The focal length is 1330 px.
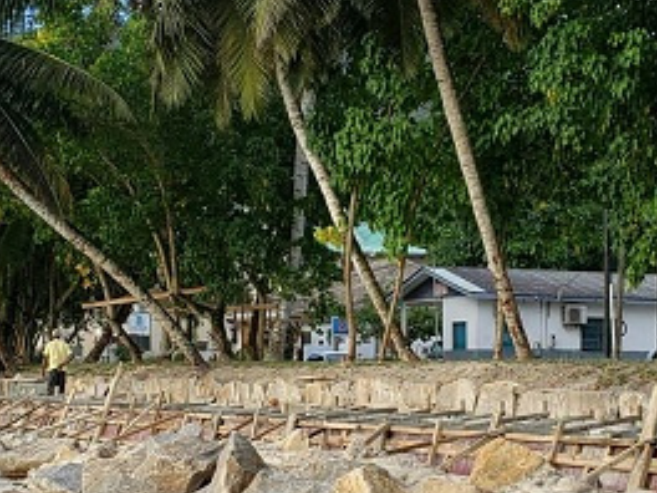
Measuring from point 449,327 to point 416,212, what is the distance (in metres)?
20.5

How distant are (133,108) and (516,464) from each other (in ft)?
43.8

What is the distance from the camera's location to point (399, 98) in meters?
17.6

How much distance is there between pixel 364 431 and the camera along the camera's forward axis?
39.8ft

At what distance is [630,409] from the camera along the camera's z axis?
11.5 metres

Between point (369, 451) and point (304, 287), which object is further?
point (304, 287)

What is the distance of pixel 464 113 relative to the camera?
688 inches

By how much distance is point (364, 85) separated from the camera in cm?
1846

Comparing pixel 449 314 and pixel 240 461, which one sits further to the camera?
pixel 449 314

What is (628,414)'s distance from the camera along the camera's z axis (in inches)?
444

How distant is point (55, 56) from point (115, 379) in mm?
5433

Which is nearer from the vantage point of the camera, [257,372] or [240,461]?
[240,461]

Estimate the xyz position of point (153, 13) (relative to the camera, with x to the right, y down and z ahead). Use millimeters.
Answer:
(-2920, -3858, 22102)

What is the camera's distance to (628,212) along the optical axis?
16366mm

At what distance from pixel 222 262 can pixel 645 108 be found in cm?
957

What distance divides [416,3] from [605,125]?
154 inches

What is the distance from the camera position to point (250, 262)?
22380 mm

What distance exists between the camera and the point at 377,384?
14.6 metres

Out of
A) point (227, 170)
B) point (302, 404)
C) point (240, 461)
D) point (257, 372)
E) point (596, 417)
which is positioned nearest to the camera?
point (240, 461)

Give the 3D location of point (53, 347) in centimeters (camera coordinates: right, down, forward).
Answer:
(-482, 176, 2298)

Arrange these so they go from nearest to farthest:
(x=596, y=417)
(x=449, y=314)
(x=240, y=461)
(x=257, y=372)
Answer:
(x=240, y=461)
(x=596, y=417)
(x=257, y=372)
(x=449, y=314)

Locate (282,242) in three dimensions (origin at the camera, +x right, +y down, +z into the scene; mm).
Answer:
(-805, -60, 23031)

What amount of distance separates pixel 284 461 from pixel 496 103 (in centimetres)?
721
